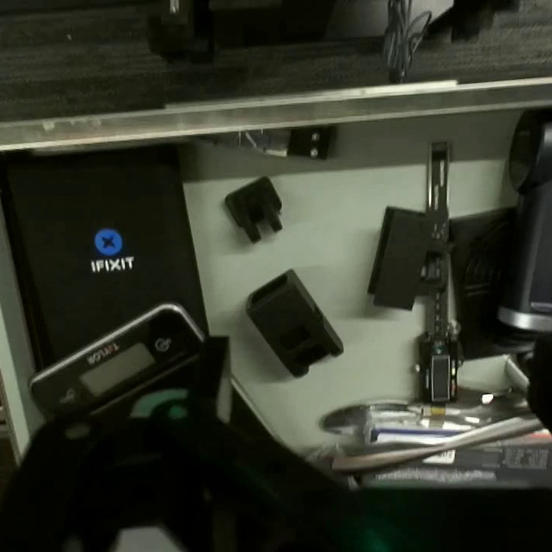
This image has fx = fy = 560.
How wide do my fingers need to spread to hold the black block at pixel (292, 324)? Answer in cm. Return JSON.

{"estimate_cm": 4.9}

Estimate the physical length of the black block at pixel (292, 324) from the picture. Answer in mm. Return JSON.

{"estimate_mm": 75}

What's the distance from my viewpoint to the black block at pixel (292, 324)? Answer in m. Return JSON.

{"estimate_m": 0.443}

